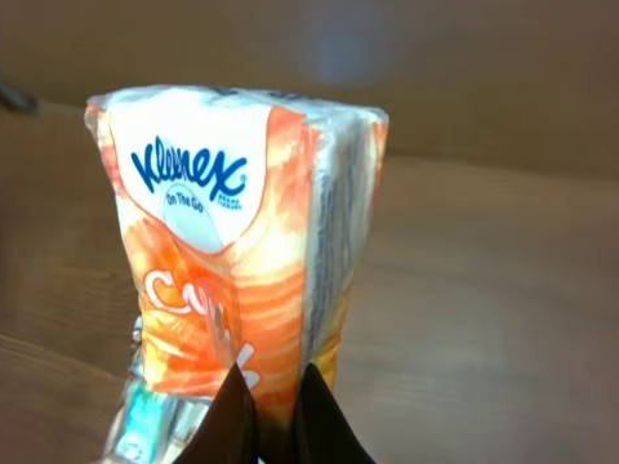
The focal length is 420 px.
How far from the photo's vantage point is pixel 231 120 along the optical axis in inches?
2.91

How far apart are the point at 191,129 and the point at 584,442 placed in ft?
1.62

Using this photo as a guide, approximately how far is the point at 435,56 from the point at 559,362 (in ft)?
1.12

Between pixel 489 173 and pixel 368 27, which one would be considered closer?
pixel 368 27

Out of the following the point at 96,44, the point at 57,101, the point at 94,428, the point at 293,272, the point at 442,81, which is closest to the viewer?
the point at 293,272

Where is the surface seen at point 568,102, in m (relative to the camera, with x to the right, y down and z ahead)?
(0.266, -0.134, 0.442)

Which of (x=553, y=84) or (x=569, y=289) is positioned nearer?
(x=553, y=84)

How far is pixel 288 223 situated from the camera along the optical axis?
7.3cm

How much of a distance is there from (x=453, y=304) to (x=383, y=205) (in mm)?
153

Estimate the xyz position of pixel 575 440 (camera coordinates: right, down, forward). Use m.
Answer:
(0.257, 0.202, 0.416)

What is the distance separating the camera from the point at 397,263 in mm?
521

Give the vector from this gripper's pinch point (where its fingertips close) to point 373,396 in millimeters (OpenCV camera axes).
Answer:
(75, 146, 368)

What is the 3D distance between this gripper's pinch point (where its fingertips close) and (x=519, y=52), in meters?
0.42

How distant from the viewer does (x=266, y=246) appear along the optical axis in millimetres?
75

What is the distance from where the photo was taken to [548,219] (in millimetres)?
511

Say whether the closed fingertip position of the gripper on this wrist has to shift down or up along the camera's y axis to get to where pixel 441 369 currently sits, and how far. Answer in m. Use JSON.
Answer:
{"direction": "down", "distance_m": 0.115}

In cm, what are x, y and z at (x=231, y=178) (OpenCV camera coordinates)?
(-1.4, -1.0, 7.5)

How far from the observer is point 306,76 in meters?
0.51

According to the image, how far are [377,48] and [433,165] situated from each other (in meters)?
0.19

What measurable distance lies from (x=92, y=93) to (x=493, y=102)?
1.992 ft

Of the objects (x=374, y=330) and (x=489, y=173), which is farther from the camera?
(x=489, y=173)

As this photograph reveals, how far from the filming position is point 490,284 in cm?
49.2

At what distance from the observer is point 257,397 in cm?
8.0

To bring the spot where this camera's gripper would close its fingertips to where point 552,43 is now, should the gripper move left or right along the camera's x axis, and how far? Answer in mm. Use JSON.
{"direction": "right", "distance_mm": 226}

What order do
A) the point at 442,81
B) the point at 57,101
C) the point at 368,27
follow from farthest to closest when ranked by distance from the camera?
1. the point at 57,101
2. the point at 442,81
3. the point at 368,27

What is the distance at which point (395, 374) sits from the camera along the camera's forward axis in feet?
1.54
